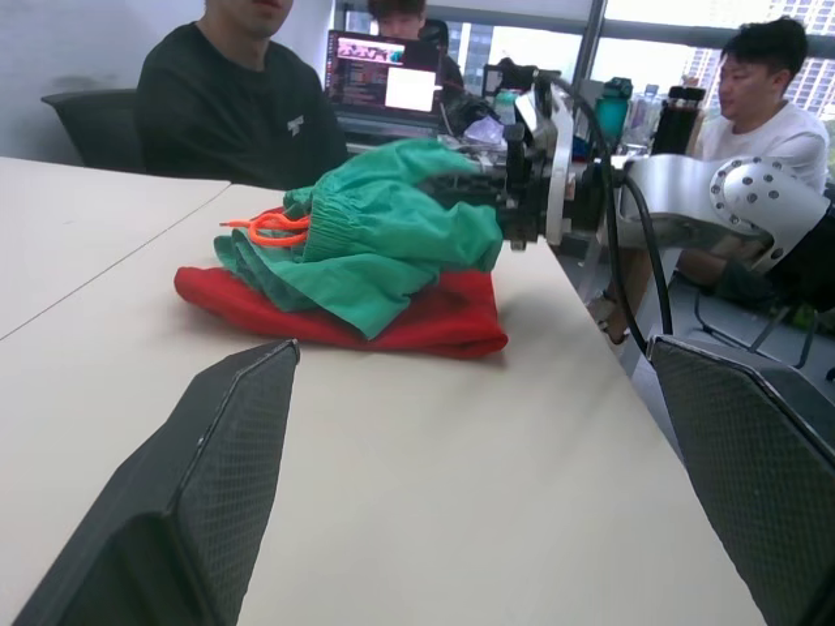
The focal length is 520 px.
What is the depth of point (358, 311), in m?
0.332
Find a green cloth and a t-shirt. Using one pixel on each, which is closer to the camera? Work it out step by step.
Green cloth: pixel (381, 240), depth ≈ 34.2 cm
T-shirt: pixel (215, 118), depth ≈ 88.3 cm
Compare the depths: 34.2 < 88.3
Answer: green cloth
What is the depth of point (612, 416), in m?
0.302
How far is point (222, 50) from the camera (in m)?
0.880
